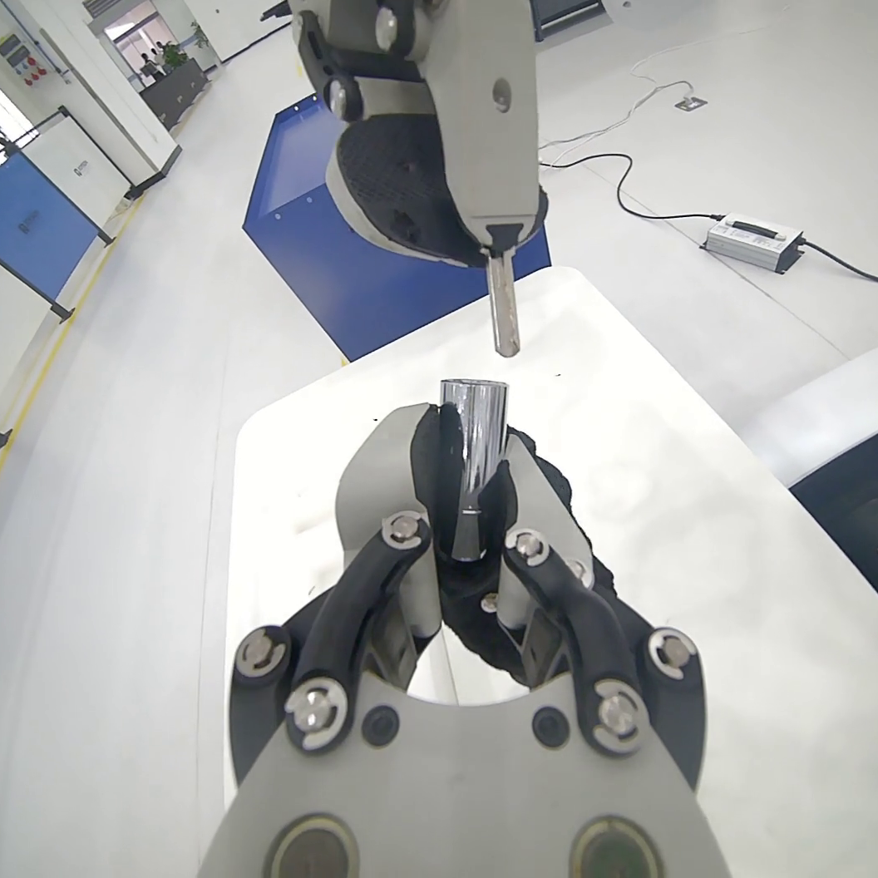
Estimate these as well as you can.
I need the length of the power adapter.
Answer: Roughly 291 mm.
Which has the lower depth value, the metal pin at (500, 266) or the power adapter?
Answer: The metal pin.
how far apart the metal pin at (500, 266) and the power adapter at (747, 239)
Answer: Roughly 1588 mm.
